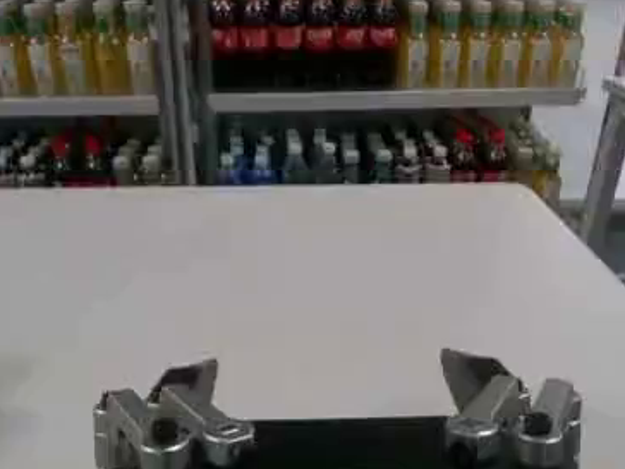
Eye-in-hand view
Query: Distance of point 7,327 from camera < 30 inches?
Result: Yep
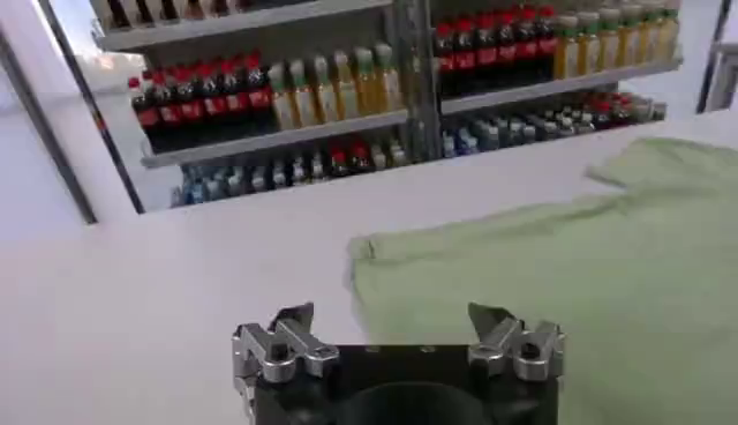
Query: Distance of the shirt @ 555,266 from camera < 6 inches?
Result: Nope
